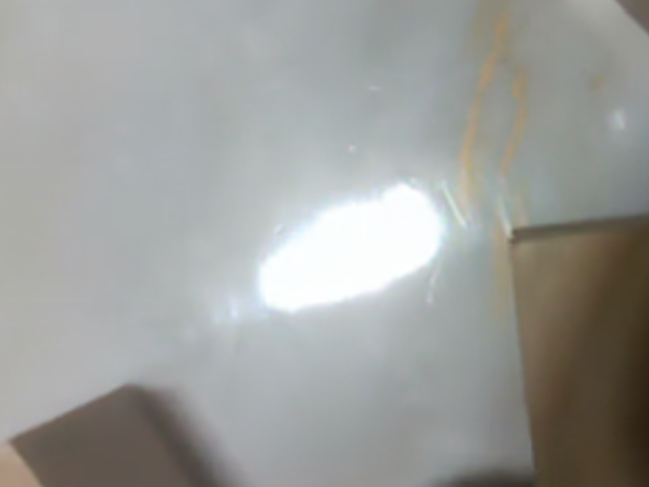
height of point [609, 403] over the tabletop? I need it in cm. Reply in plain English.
It's 7.1 centimeters up.
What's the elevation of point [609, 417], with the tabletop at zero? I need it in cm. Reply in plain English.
Its height is 7.1 centimeters.
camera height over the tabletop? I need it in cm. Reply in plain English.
The camera is at 24.3 centimeters.
